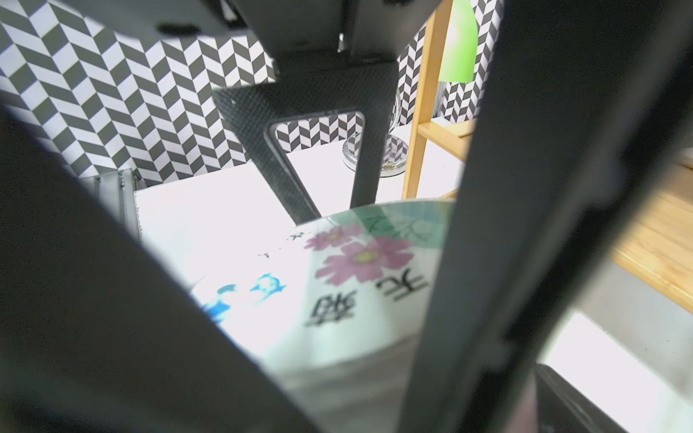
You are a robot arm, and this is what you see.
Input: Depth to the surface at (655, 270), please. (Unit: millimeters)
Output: 150 millimeters.
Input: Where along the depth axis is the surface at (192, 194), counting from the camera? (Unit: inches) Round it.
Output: 18 inches.
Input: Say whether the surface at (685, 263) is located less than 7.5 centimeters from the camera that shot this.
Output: No.
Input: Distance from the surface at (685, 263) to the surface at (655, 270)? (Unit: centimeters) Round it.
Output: 4 centimeters.
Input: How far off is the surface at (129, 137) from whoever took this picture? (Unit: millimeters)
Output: 459 millimeters.
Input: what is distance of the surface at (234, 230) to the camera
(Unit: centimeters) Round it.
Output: 41 centimeters.
